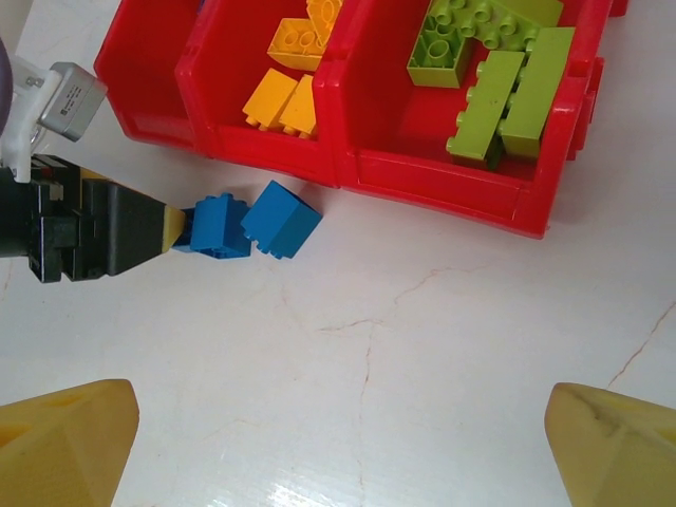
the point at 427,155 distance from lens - 265 mm
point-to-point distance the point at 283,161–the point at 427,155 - 95 mm
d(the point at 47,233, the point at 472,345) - 250 mm
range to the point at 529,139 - 206 mm
